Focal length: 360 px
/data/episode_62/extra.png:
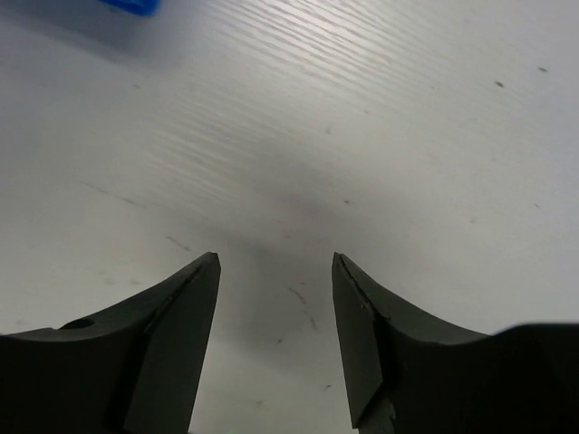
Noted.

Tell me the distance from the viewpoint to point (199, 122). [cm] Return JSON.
{"value_cm": 18.8}
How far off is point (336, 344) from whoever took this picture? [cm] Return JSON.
{"value_cm": 23.3}
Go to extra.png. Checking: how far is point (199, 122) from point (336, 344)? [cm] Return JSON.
{"value_cm": 16.2}
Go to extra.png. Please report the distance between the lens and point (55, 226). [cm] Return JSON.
{"value_cm": 20.8}
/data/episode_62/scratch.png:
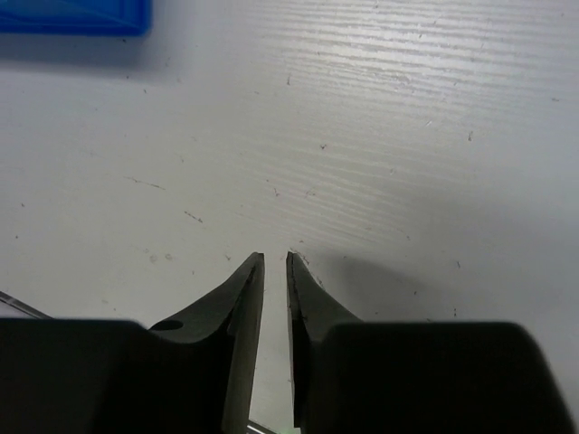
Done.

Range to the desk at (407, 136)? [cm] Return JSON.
{"value_cm": 18.2}
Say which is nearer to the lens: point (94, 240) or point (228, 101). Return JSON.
{"value": "point (228, 101)"}
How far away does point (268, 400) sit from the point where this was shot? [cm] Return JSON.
{"value_cm": 25.4}
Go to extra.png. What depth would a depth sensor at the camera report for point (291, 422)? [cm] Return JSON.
{"value_cm": 25.6}
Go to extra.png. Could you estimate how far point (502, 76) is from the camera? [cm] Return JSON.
{"value_cm": 17.9}
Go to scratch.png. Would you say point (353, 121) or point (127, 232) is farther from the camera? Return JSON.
{"value": "point (127, 232)"}
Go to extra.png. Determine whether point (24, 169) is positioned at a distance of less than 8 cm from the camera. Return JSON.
{"value": false}
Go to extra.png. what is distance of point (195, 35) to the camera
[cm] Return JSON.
{"value_cm": 17.5}
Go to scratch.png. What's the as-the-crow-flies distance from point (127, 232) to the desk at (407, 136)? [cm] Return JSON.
{"value_cm": 21.0}
